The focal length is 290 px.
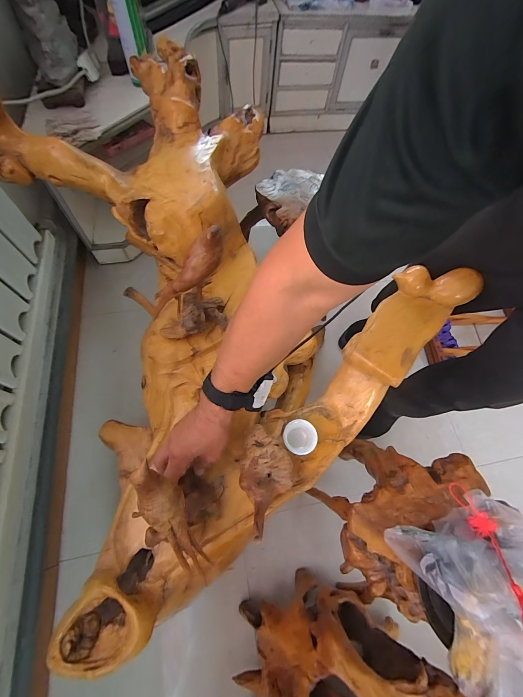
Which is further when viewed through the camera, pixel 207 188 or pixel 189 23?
pixel 189 23

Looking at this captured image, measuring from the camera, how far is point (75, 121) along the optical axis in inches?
32.01

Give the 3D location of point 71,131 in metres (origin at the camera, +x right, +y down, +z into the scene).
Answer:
(-0.530, -0.604, 0.805)

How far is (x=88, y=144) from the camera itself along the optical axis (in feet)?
2.702

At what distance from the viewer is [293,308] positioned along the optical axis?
12.45 inches

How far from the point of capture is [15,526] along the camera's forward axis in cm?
69.0

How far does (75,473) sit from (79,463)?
0.031 meters

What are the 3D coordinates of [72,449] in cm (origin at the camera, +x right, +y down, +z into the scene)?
(-60.3, 32.1, 92.0)

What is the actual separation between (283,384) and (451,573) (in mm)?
386

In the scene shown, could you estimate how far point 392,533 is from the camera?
1.636ft

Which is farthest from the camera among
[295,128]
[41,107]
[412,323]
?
[295,128]

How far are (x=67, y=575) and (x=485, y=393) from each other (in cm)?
116.0

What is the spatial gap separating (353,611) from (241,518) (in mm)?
560

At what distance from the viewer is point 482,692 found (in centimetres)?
38.7

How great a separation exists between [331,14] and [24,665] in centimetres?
254.7

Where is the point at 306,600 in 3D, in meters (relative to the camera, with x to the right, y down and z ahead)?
(0.109, 0.612, 0.702)

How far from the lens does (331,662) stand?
525 mm

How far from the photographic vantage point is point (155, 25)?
1097mm

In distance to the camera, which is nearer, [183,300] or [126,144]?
[183,300]

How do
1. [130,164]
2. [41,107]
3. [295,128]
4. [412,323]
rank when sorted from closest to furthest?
1. [412,323]
2. [41,107]
3. [130,164]
4. [295,128]

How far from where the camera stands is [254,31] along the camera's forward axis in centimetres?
136.1

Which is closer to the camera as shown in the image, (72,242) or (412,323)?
(412,323)

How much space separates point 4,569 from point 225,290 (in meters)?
0.788
